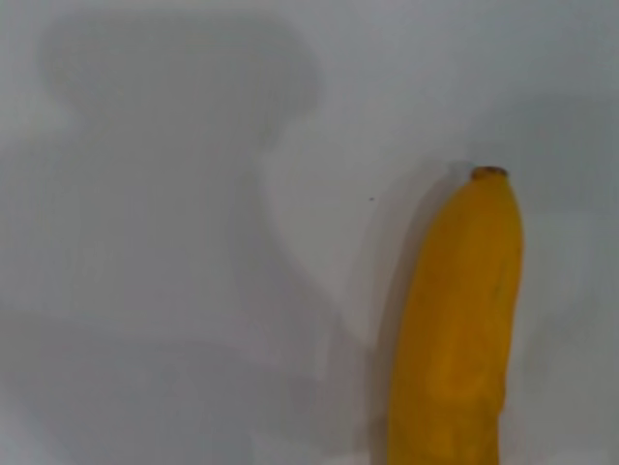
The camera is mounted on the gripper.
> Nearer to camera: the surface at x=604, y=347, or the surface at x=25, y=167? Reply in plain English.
The surface at x=25, y=167 sits closer.
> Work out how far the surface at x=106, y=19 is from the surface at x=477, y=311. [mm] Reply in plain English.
The distance is about 212 millimeters.
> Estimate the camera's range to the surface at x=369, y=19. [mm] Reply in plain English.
291 millimeters or so.
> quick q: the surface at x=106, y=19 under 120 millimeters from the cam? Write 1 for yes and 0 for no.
0
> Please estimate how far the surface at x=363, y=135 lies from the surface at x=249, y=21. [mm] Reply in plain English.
Estimated: 76 millimeters.
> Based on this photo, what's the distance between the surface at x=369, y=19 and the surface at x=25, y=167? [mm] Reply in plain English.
My estimate is 175 millimeters.
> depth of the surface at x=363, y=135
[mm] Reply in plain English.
It's roughly 295 millimeters from the lens.
